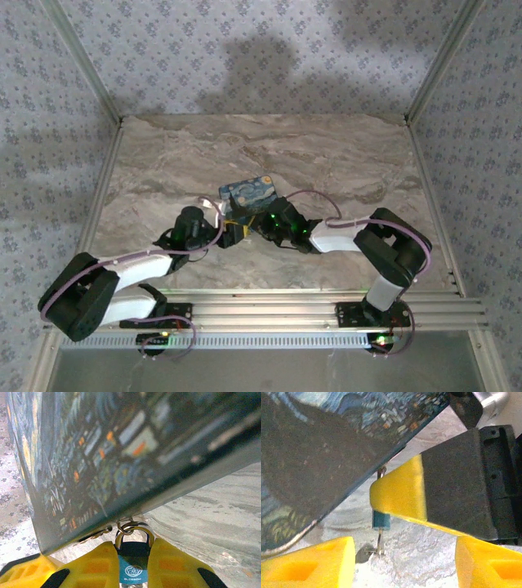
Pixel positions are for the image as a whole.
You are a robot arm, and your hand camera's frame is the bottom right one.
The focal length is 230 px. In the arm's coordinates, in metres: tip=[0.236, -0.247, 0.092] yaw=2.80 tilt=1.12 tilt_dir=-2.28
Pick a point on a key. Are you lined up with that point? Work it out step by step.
Key: pixel (379, 543)
Spot straight below the gripper: (333, 568)
Error right in the image ≈ 0.032 m
Error up in the image ≈ 0.020 m
Image right, in the arm's axes = (cos(yaw), sin(yaw)) = (cos(2.80), sin(2.80)) = (-0.942, 0.335)
Image up, in the arm's axes = (-sin(yaw), cos(yaw)) = (-0.335, -0.942)
Move = error right × image right + error up × image up = 0.032 × (-0.942, 0.335) + 0.020 × (-0.335, -0.942) = (-0.037, -0.008) m
Goal = tip + move = (0.236, -0.247) + (-0.037, -0.008) = (0.199, -0.255) m
Length of the move = √((-0.037)² + (-0.008)²) = 0.038 m
Lined up (within 0.02 m)? 0.038 ≥ 0.02, so no
